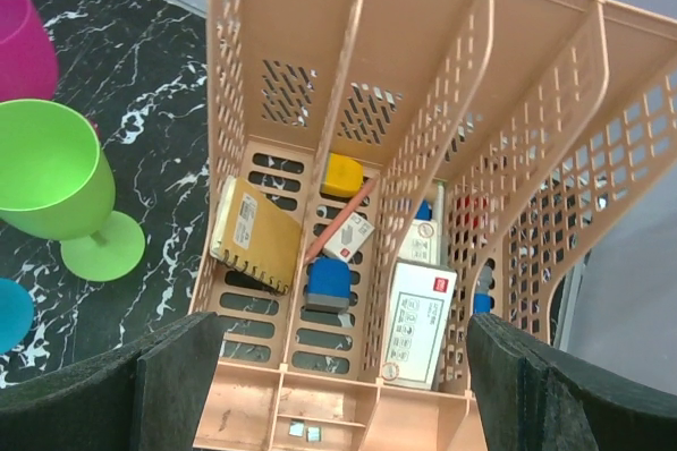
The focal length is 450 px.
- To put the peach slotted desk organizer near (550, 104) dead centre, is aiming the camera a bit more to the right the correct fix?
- Yes.
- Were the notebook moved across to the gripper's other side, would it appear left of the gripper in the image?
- No.
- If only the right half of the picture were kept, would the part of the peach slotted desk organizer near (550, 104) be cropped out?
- No.
